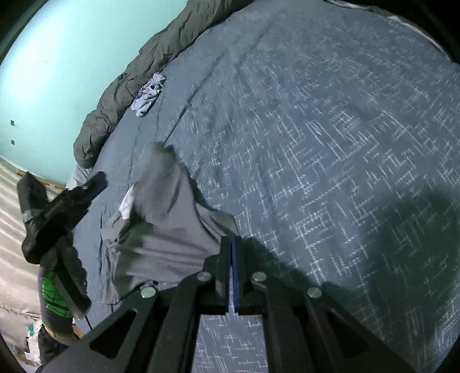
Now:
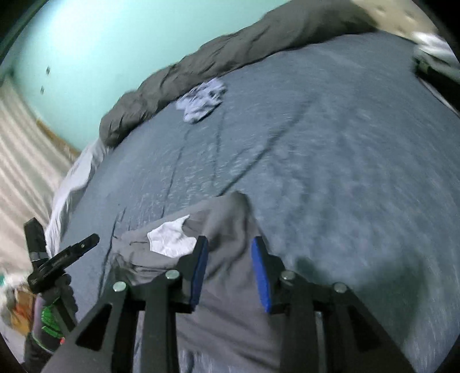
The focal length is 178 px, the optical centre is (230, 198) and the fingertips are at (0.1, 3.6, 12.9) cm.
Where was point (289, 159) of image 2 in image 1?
[200, 105]
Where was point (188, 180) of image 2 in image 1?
[141, 157]
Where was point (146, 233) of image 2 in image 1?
[118, 209]
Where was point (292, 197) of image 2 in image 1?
[201, 129]
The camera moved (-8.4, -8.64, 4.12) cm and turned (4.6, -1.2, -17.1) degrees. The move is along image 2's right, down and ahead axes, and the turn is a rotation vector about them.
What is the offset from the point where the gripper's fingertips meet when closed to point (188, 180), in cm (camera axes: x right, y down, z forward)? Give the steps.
Match in image 1: (141, 157)
Lens distortion: too large to triangulate
Estimated depth ≈ 33.4 cm
Right of the camera = (x - centre x) * depth / focal length = (188 - 230) * 33.4 / 178 = -7.9 cm
Down from the camera = (y - centre y) * depth / focal length = (180 - 198) * 33.4 / 178 = -3.4 cm
Offset = (right, down, depth) - fingertips = (-7.9, -3.4, 33.4) - (0.1, 3.6, 12.9) = (-8.0, -7.0, 20.5) cm
Between the fingers? no
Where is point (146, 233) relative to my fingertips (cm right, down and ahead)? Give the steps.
Match in image 1: (118, 209)
Lens distortion: too large to triangulate
Estimated depth ≈ 31.2 cm
Right of the camera ≈ -16.1 cm
Down from the camera ≈ 6.9 cm
Offset = (right, down, depth) - fingertips = (-16.1, 6.9, 31.2) - (0.1, 3.6, 12.9) = (-16.2, 3.3, 18.3) cm
Between the fingers? no
